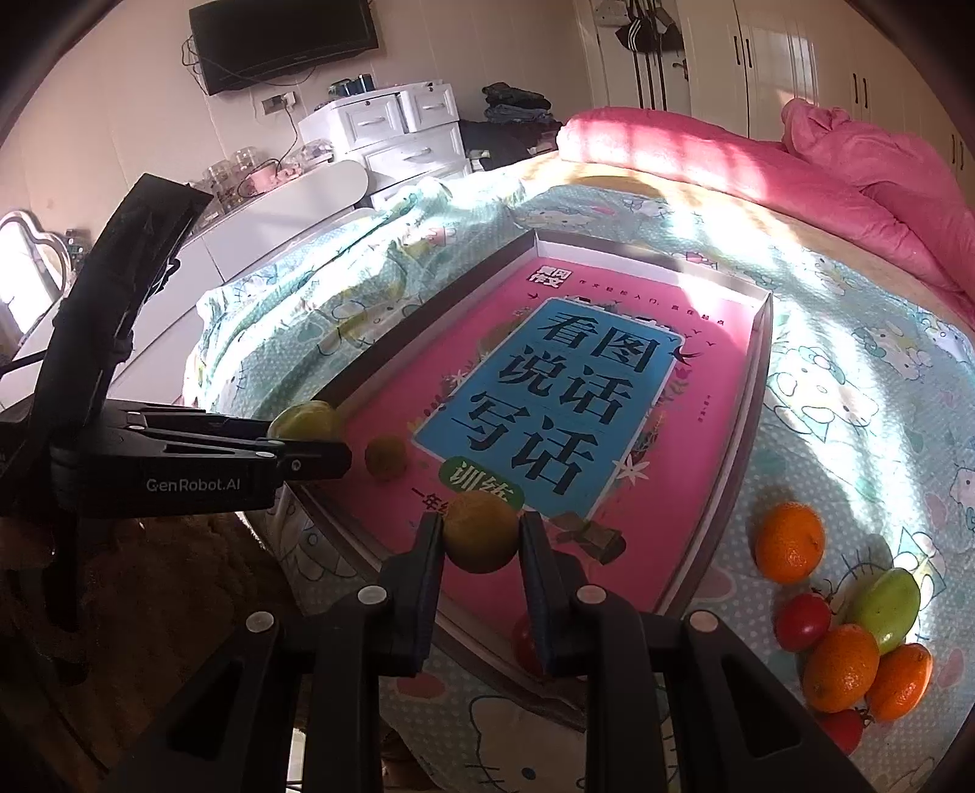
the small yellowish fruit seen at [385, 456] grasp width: 24 mm.
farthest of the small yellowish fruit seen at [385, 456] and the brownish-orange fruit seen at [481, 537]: The small yellowish fruit.
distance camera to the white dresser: 1052 mm.
